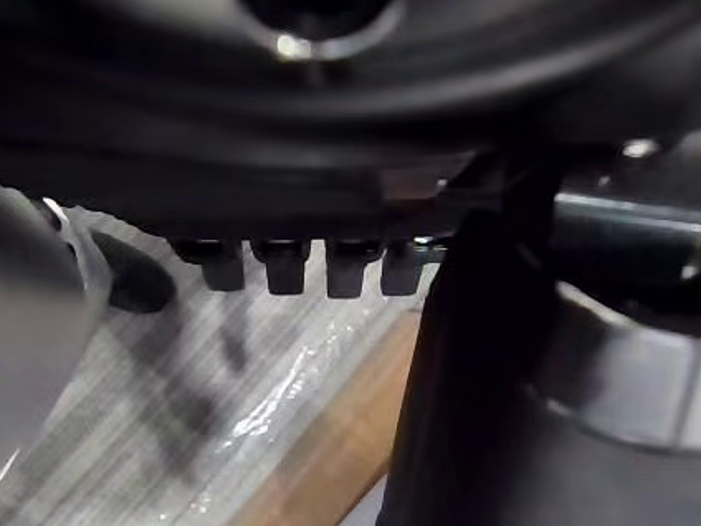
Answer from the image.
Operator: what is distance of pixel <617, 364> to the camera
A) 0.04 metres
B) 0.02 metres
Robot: A)
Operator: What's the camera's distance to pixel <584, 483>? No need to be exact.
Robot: 0.05 metres
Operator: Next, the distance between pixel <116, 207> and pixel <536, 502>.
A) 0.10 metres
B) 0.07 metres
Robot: B)
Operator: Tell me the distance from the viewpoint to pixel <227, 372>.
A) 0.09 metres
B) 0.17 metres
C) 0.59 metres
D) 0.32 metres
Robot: C)
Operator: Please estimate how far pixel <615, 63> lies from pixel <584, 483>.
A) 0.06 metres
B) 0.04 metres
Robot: B)
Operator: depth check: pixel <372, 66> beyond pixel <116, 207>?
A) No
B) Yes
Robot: A)
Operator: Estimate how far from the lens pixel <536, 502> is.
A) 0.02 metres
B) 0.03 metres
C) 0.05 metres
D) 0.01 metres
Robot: C)
